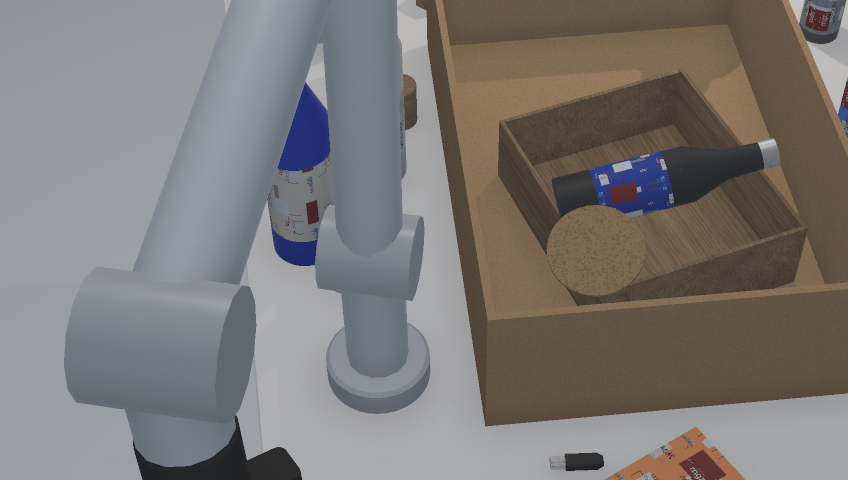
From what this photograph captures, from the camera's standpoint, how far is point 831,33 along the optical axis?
1.839m

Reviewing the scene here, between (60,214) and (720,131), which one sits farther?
(60,214)

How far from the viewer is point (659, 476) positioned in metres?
1.391

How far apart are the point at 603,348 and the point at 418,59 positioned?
59.8 cm

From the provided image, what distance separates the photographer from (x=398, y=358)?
145.1cm

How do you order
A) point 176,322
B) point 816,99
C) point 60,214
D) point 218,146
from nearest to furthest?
1. point 176,322
2. point 218,146
3. point 816,99
4. point 60,214

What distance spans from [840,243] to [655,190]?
0.700ft

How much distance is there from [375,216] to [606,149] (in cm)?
50.8

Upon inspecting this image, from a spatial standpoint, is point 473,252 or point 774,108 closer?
point 473,252

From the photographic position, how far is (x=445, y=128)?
5.460ft

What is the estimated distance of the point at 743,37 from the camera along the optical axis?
1.806m

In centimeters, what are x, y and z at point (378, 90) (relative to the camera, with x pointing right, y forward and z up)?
(-3.8, 119.3, 12.4)

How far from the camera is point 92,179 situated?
2863 millimetres

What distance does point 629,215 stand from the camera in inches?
58.47

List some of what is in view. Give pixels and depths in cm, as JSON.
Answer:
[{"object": "plug", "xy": [577, 462], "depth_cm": 141.4}, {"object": "coaster", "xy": [596, 250], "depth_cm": 144.9}]

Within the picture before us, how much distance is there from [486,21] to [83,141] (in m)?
1.352

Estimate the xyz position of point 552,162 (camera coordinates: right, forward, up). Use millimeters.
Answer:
(152, 1704, 92)

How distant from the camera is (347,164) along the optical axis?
1.251 metres
